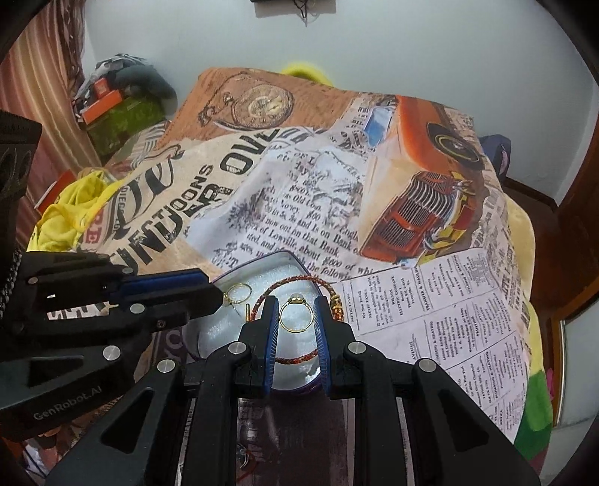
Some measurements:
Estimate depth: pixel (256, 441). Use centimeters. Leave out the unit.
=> 10.5
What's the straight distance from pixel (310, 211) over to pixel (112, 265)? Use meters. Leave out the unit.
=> 0.166
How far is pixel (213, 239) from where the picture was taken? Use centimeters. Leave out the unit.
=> 20.3
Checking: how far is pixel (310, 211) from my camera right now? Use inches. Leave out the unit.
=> 8.3
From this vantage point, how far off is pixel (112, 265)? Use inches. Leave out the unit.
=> 4.1
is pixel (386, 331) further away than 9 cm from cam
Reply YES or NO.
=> YES
